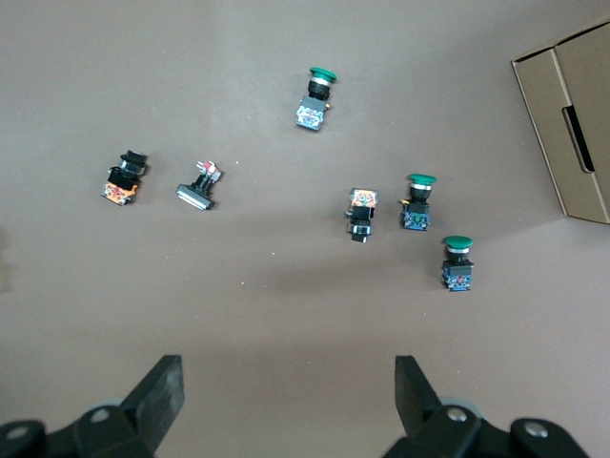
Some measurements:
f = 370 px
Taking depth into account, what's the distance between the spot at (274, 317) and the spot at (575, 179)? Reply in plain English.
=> Straight line: 18.4 in.
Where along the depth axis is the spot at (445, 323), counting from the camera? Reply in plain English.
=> About 23.0 in from the camera.
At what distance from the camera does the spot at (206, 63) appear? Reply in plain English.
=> The spot at (206, 63) sits about 20.1 in away.
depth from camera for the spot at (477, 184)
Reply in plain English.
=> It's roughly 21.3 in from the lens.
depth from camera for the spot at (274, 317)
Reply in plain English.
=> About 22.9 in.
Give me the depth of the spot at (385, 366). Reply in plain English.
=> Its depth is about 23.6 in.
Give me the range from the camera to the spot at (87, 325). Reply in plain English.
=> It's about 23.1 in away.
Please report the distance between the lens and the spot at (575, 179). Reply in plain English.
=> 19.3 in from the camera.
